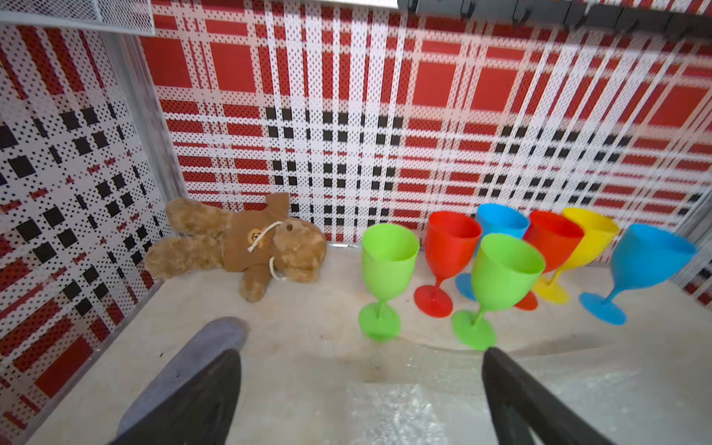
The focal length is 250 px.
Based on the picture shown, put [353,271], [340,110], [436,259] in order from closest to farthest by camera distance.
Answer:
[436,259], [340,110], [353,271]

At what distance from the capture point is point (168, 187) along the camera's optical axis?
52.4 cm

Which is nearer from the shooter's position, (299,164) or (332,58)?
(332,58)

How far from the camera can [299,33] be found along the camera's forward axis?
0.42 metres

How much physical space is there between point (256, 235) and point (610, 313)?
71.0 centimetres

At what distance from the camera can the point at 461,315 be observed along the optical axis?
1.527 ft

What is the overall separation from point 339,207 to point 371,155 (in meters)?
0.15

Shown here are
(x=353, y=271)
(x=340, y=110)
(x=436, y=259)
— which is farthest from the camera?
(x=353, y=271)

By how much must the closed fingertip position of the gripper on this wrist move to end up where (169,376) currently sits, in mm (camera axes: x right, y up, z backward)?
(-238, -133, -217)

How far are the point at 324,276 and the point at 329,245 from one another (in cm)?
11.3

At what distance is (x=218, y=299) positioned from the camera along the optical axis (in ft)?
1.50

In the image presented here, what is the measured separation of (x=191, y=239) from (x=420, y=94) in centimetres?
49.1

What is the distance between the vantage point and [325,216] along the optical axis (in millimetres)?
629

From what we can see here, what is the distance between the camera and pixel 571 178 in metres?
0.57

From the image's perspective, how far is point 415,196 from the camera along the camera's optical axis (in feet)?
1.98

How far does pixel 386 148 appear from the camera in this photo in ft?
1.76

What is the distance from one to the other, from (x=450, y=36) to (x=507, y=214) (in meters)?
0.31

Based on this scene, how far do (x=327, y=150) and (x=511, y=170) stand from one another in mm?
414

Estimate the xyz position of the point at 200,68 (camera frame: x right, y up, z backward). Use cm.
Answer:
(-28.5, 25.5, -44.7)

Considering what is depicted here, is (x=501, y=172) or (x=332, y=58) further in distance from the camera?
(x=501, y=172)

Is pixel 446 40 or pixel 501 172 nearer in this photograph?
pixel 446 40

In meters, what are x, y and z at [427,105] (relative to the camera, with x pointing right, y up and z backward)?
(0.131, 0.209, -0.488)

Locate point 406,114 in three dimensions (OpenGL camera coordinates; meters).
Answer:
(0.093, 0.197, -0.498)

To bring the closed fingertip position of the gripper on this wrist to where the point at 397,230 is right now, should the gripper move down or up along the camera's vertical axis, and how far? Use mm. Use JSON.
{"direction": "up", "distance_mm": 35}

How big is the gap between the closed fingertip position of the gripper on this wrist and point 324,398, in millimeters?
305

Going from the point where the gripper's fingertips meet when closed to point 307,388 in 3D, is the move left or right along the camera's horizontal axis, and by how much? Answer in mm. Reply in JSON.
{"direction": "left", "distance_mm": 73}

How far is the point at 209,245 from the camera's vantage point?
46.2cm
